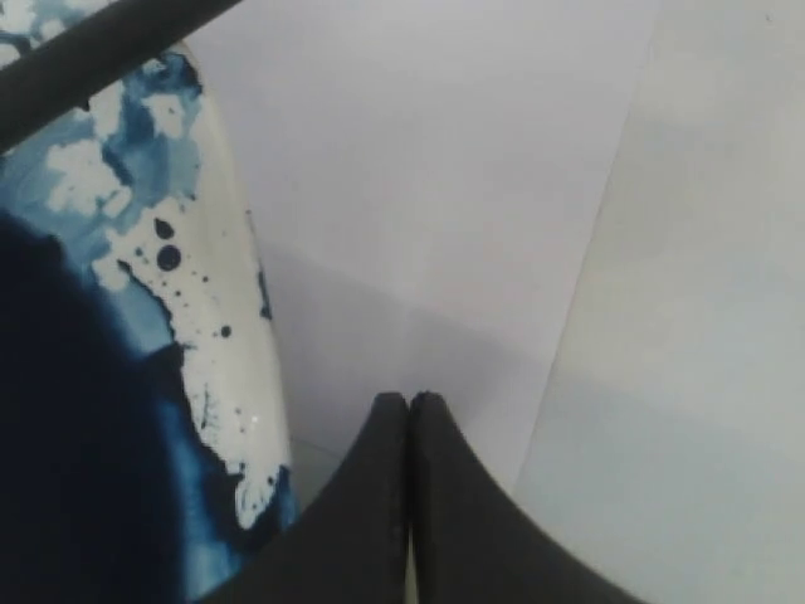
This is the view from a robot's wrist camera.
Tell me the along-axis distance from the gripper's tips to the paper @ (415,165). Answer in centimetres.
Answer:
5.2cm.
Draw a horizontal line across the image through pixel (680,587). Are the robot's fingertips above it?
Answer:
Yes.
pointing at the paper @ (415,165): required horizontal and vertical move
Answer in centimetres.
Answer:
0.2cm right and 4.3cm up.
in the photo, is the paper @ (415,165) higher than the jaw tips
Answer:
Yes.
